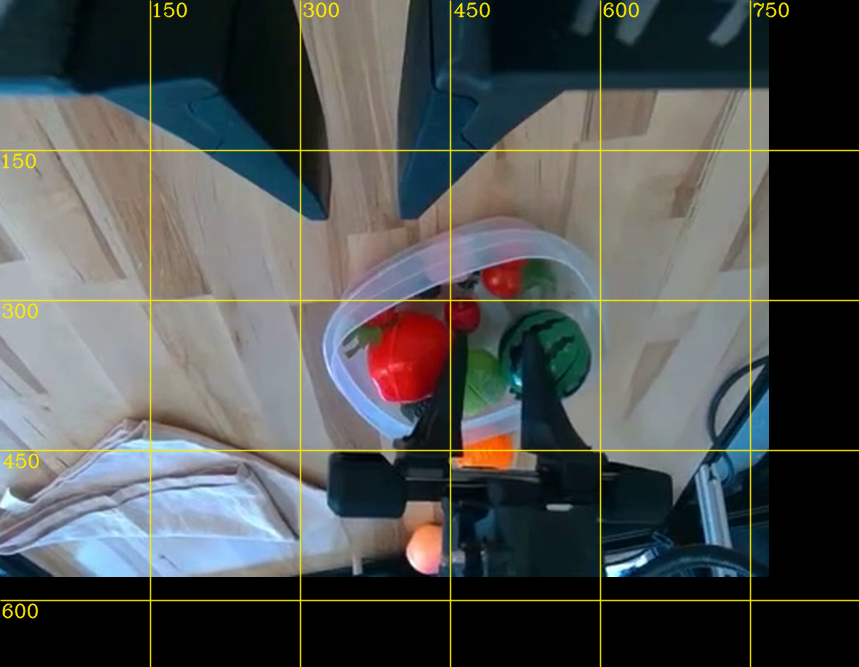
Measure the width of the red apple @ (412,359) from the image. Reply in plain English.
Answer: Roughly 4.4cm.
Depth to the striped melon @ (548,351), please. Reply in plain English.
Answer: It's 30.7cm away.
